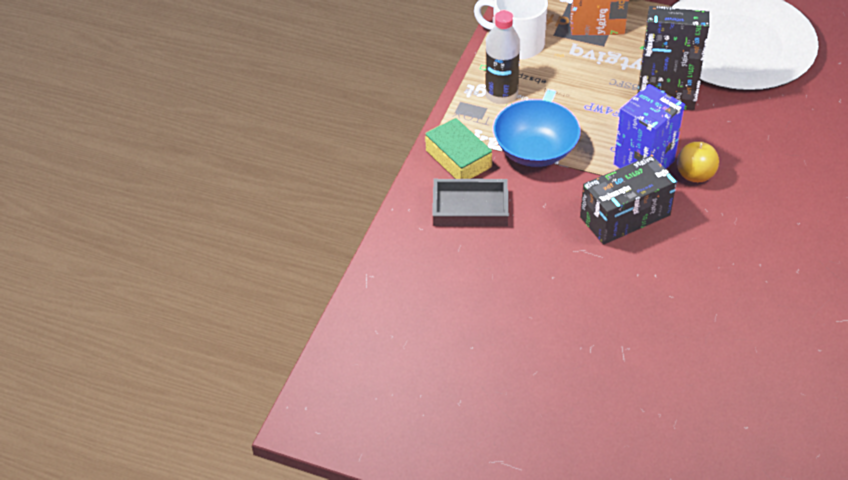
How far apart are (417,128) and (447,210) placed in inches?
58.77

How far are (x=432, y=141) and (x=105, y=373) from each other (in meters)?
1.261

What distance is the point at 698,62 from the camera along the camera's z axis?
6.755 ft

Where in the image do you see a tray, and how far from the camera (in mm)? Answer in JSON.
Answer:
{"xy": [470, 202], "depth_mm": 2012}

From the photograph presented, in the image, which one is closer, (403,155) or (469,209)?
(469,209)

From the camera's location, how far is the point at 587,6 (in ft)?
7.272

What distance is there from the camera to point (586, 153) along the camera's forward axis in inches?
81.73

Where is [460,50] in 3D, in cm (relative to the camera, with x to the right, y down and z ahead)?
(10.2, -52.9, 367.4)

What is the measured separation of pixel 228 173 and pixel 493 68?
141.9cm

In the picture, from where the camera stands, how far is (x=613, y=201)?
1909 mm

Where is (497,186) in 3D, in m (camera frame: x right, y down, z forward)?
(0.113, -0.082, 2.017)

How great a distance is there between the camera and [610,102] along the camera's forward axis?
2152mm

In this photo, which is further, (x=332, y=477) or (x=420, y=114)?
(x=420, y=114)

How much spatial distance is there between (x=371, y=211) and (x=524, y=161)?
1.298 m

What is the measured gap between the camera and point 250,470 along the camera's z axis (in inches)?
110.12

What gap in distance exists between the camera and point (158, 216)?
3.284 metres

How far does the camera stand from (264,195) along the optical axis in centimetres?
332.4

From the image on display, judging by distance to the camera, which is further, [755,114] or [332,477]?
[755,114]
